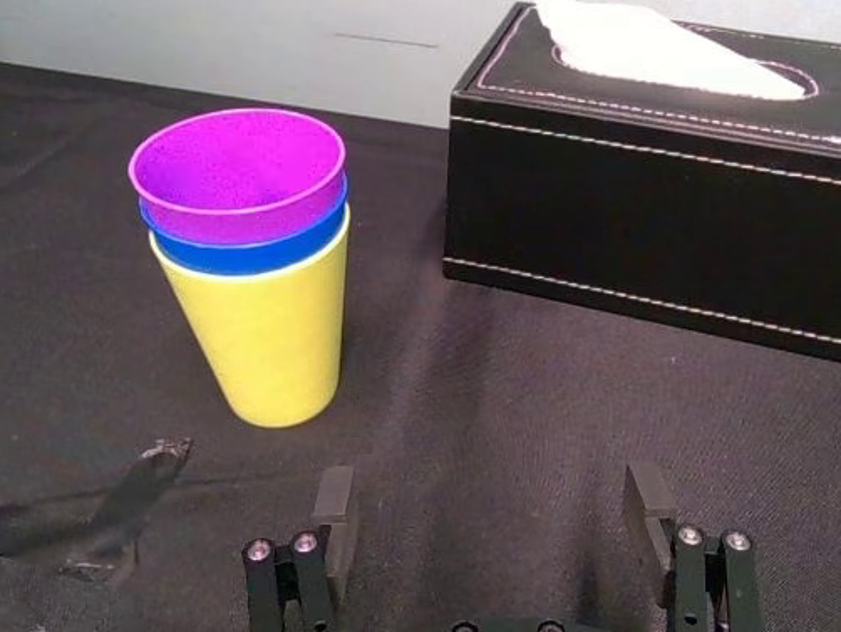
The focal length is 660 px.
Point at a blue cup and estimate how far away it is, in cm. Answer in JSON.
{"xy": [220, 260], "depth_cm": 18.8}
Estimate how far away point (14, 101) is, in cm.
45.4
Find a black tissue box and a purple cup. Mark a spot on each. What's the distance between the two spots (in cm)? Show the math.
Black tissue box: pixel (808, 227), depth: about 25.1 cm
Purple cup: pixel (247, 176), depth: about 23.1 cm
Difference across the image: about 20.9 cm
Depth difference = 25.1 - 23.1 = 2.0 cm
Straight-line distance = sqrt(difference across the image^2 + depth difference^2) = sqrt(20.9^2 + 2.0^2) = 21.0 cm
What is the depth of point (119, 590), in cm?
20.1
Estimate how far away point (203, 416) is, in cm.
25.4
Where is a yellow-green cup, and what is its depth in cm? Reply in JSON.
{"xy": [268, 327], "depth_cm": 21.0}
